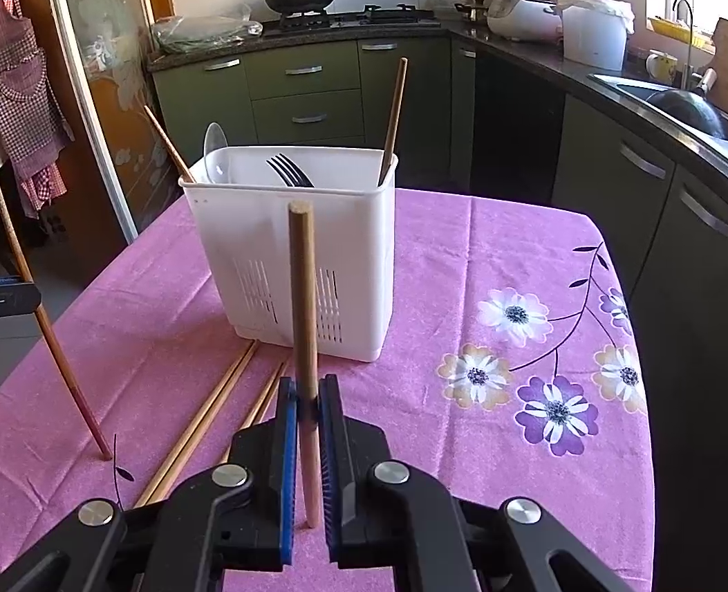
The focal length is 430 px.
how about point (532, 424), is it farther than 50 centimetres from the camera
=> nope
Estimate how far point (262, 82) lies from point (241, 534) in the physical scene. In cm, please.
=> 181.0 centimetres
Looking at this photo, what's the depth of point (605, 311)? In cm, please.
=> 37.6 centimetres
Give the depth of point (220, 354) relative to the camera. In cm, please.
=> 35.6 centimetres
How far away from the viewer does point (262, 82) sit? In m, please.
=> 1.573 metres
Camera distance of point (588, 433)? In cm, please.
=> 28.3 centimetres
